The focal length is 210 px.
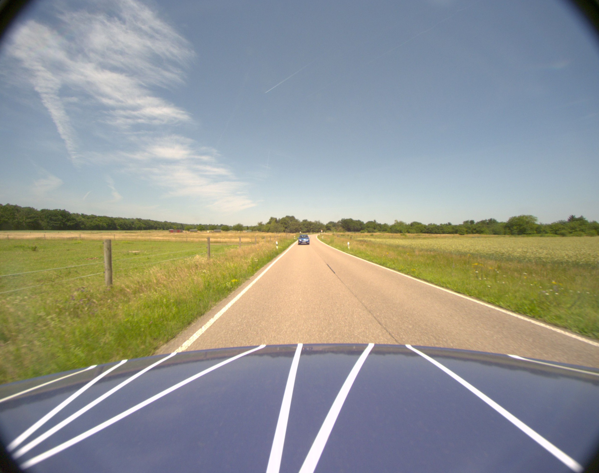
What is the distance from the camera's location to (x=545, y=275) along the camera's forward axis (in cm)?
850

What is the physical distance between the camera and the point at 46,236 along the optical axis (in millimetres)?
36945

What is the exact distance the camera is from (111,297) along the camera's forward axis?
465cm

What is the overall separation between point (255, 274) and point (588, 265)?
514 inches

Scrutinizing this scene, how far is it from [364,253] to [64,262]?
1796 centimetres

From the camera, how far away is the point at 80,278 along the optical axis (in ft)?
25.2

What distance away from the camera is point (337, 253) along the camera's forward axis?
1971cm

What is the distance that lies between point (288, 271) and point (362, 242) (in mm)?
24781

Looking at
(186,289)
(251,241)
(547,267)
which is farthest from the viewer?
(251,241)

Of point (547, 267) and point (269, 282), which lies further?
point (547, 267)

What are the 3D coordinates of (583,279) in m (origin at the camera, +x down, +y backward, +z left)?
(1.41, -7.36, -9.89)

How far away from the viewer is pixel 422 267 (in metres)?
10.6

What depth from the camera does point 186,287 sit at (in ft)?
20.0

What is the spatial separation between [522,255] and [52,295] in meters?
19.6

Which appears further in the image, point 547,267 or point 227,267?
point 547,267

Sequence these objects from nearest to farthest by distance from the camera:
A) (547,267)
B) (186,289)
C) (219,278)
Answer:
1. (186,289)
2. (219,278)
3. (547,267)

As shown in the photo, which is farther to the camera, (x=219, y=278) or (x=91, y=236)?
(x=91, y=236)

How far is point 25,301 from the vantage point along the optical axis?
501 centimetres

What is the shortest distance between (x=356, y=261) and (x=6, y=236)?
6305 centimetres

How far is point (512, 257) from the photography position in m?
11.3

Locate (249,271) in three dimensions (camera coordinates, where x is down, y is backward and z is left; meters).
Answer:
(1.39, -8.92, 2.17)

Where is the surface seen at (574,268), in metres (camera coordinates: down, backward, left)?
(1.24, -8.65, -11.27)

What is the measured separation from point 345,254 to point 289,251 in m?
5.92
